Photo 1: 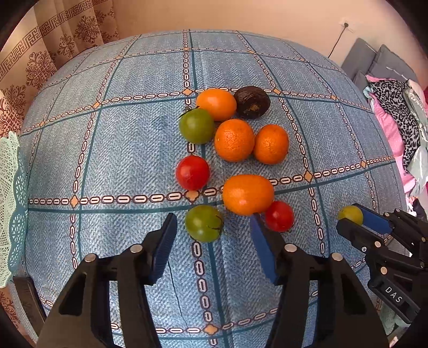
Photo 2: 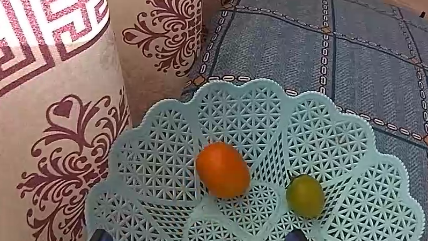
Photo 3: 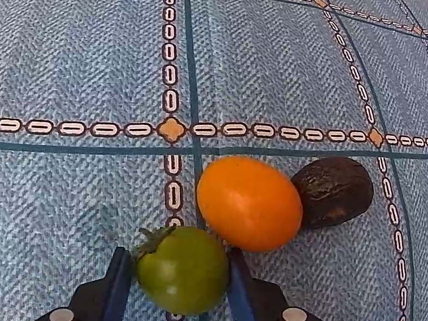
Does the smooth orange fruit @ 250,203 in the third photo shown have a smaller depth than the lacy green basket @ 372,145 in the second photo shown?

yes

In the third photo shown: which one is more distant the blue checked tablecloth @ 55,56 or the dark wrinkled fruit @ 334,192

the blue checked tablecloth

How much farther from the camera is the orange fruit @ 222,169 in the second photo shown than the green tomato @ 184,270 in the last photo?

12.4 centimeters

